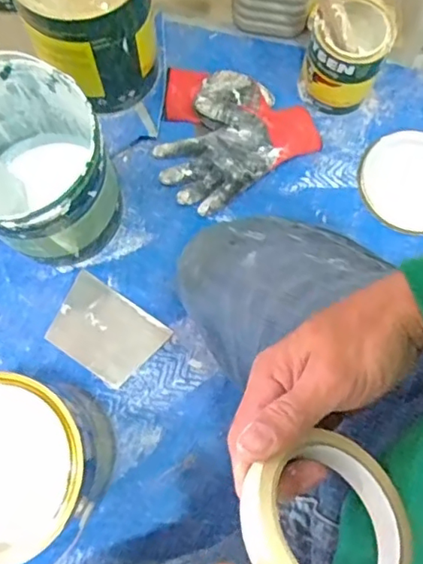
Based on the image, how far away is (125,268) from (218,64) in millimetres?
337

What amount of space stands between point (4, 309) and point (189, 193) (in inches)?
11.24

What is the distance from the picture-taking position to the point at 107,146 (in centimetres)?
80.7

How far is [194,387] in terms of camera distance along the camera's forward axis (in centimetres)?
72.2

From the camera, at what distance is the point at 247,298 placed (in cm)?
54.8

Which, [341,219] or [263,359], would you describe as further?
[341,219]

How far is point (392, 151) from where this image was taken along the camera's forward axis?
2.602 ft

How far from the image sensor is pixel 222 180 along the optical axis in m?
0.772

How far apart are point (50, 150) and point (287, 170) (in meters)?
0.323

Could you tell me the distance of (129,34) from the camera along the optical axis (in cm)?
71.3

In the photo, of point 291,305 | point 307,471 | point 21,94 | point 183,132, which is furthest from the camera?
point 183,132

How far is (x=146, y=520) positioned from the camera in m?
0.680

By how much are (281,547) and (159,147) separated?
61.2 cm

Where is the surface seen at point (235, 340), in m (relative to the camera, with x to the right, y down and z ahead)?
(0.024, 0.057, 0.555)

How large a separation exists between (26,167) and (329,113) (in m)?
0.431

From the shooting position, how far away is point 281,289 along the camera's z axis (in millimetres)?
524

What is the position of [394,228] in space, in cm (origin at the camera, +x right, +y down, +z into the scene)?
(25.4, -7.4, 77.6)

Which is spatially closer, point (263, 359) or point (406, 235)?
point (263, 359)

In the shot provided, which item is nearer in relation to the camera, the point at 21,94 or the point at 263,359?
the point at 263,359

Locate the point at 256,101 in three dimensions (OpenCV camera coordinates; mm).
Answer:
(63, -253, 782)

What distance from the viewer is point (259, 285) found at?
1.779ft

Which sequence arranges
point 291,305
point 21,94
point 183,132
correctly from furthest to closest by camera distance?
point 183,132 > point 21,94 > point 291,305

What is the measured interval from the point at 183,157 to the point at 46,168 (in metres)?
0.183
